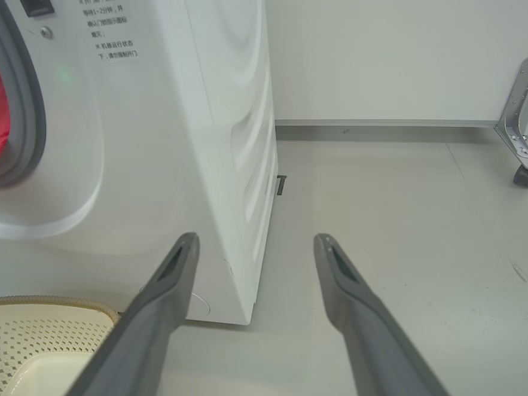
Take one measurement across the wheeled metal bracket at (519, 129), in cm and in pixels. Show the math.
True span ≈ 24.5 cm
Endpoints: (517, 74), (521, 184)
Apparent span = √((521 − 517)² + (184 − 74)²) = 110 px
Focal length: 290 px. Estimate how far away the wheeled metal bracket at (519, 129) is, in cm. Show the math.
Distance = focal length × true span / apparent span = 290 × 24.5 / 110 = 64.6 cm
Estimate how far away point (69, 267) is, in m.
0.404
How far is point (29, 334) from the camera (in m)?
0.448
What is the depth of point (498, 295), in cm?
45.7
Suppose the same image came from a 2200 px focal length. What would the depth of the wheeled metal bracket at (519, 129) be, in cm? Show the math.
Distance = focal length × true span / apparent span = 2200 × 24.5 / 110 = 490.0 cm
